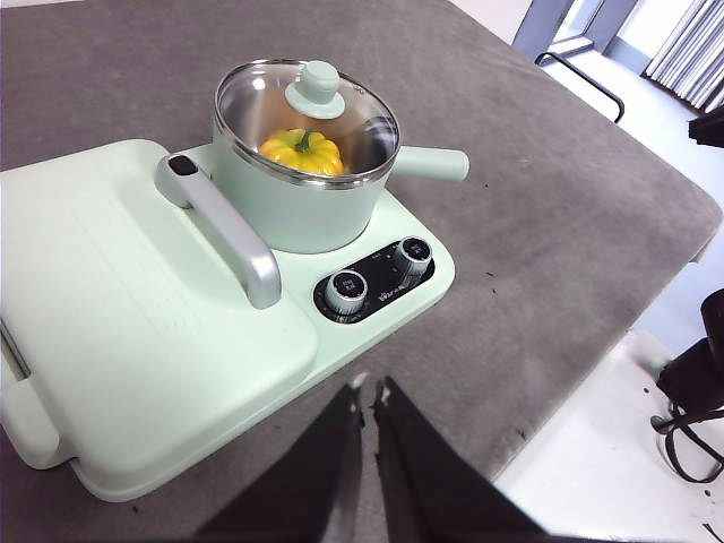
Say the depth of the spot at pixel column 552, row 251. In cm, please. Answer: approx. 64.3 cm
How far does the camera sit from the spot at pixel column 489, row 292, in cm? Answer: approx. 56.8 cm
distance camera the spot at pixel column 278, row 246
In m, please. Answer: approx. 0.445 m
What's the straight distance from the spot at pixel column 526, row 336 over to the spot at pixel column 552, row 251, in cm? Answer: approx. 15.1 cm
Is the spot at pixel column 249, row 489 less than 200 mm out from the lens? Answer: yes
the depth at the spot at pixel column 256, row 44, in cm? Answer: approx. 74.5 cm
